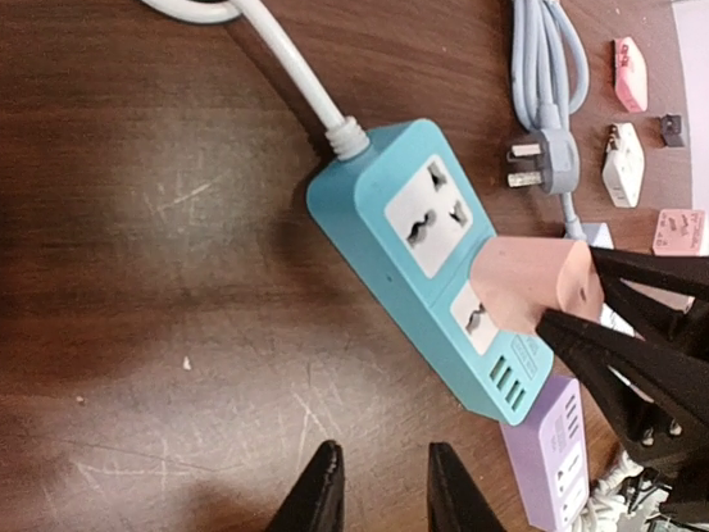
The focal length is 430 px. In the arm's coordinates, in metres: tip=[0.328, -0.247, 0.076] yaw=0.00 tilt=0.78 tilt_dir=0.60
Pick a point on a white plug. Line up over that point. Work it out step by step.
White plug: at (622, 173)
Going straight down, the gripper lands at: (262, 378)
Error right in the image ~ 0.291 m
Error up in the image ~ 0.102 m
Image right, in the arm's axes = (cos(yaw), sin(yaw)) = (cos(0.00), sin(0.00)) = (1.000, 0.000)
Image up, in the arm's axes = (-sin(yaw), cos(yaw)) = (0.000, 1.000)
Move = error right * image right + error up * image up = 0.291 * (1.000, 0.000) + 0.102 * (0.000, 1.000) = (0.291, 0.102) m
New position = tip + move = (0.328, -0.247) + (0.291, 0.102) = (0.619, -0.145) m
Distance to move = sqrt(0.291**2 + 0.102**2) = 0.308 m
Lined up to begin with (within 0.02 m)? 0.308 >= 0.02, so no
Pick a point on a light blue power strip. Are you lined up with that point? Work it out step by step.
Light blue power strip: at (398, 208)
Going straight down, the gripper lands at: (262, 378)
Error right in the image ~ 0.035 m
Error up in the image ~ 0.062 m
Image right, in the arm's axes = (cos(yaw), sin(yaw)) = (cos(0.00), sin(0.00)) = (1.000, 0.000)
Image up, in the arm's axes = (-sin(yaw), cos(yaw)) = (0.000, 1.000)
Move = error right * image right + error up * image up = 0.035 * (1.000, 0.000) + 0.062 * (0.000, 1.000) = (0.035, 0.062) m
New position = tip + move = (0.328, -0.247) + (0.035, 0.062) = (0.363, -0.185) m
Distance to move = sqrt(0.035**2 + 0.062**2) = 0.071 m
Lined up (within 0.02 m)? 0.071 >= 0.02, so no
